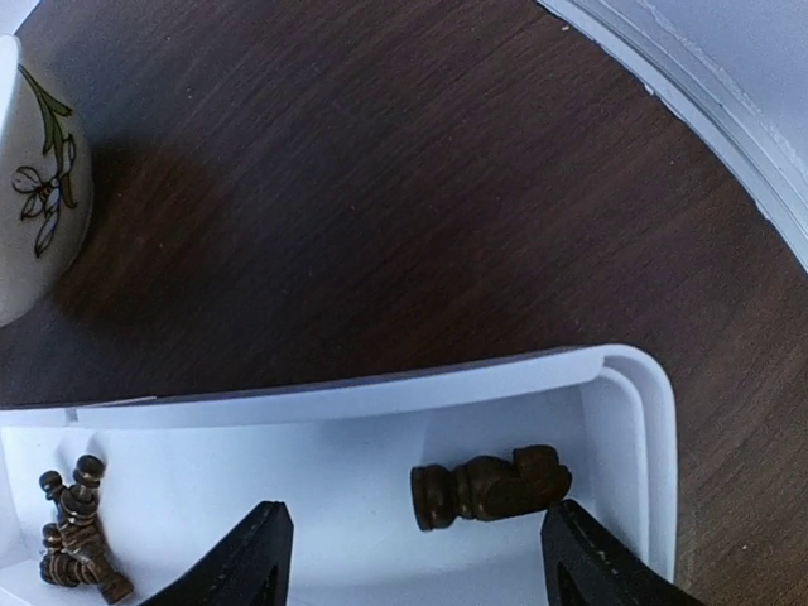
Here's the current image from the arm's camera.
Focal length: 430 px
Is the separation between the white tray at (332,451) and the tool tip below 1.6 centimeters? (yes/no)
no

